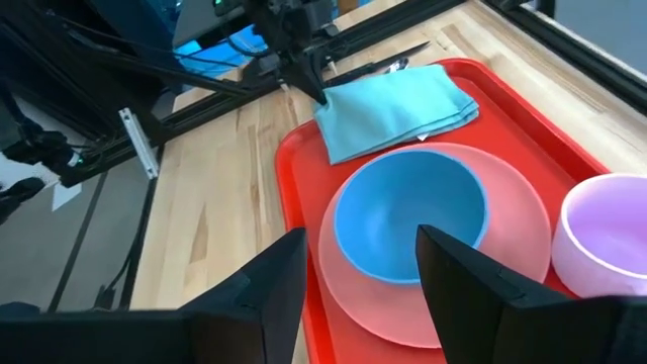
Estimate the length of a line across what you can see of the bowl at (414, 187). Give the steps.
Actual span ≈ 15.0 cm
Edge pixels: (343, 253), (473, 173)
Span in the image = √((473 - 343)² + (253 - 173)²) = 153 px
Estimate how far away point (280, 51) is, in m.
0.47
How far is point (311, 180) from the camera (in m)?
0.50
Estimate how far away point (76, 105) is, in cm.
244.0
